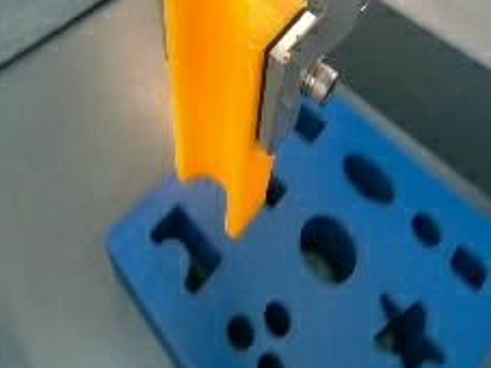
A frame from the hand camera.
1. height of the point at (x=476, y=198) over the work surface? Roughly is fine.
about 0.00 m
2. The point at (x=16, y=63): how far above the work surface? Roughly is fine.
about 0.00 m
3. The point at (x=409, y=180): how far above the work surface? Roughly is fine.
about 0.05 m
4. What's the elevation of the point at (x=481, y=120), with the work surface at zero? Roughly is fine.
about 0.05 m
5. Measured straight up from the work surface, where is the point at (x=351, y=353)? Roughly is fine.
about 0.05 m
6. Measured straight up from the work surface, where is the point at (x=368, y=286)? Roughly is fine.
about 0.05 m
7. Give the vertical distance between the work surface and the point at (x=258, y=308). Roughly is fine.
about 0.05 m
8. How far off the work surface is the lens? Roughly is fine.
about 0.28 m
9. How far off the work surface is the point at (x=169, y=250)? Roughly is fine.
about 0.05 m
